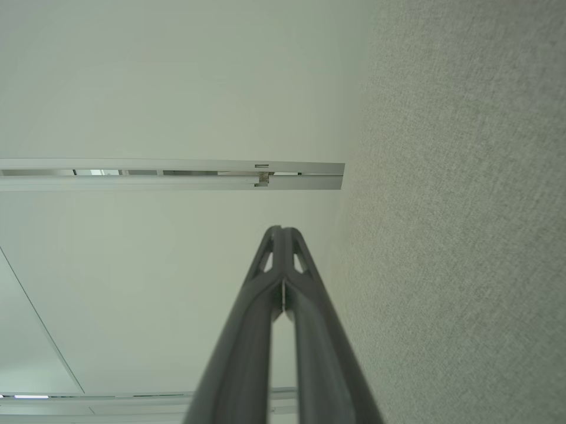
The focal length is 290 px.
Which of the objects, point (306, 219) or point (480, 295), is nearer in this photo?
point (480, 295)

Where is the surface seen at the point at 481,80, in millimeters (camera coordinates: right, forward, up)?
(111, 162, 73)

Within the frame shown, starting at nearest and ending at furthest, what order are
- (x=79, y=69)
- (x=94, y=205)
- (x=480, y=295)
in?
(x=480, y=295) → (x=79, y=69) → (x=94, y=205)

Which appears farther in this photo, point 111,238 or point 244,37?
point 111,238

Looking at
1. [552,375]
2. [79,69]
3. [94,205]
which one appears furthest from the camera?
[94,205]

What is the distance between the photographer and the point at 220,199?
2.330ft

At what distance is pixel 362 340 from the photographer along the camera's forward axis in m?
0.33

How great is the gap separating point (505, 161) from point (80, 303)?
1023mm

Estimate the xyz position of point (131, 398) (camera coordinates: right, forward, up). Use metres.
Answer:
(-0.572, 1.058, -0.706)

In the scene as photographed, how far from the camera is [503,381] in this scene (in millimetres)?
150

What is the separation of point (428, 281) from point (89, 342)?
1079mm

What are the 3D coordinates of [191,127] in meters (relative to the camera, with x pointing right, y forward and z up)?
(-0.201, 0.628, 0.186)

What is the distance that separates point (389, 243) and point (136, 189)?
1.981 feet

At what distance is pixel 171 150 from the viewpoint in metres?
0.65

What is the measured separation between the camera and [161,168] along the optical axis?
0.65m

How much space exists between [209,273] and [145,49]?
1.834 ft

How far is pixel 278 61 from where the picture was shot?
58.5 centimetres

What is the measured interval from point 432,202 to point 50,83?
72.0 centimetres

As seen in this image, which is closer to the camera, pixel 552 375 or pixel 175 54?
pixel 552 375

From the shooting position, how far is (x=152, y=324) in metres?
0.88

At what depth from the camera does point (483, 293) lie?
16.1 centimetres

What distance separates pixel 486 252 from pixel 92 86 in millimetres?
702

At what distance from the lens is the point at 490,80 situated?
15.6 centimetres
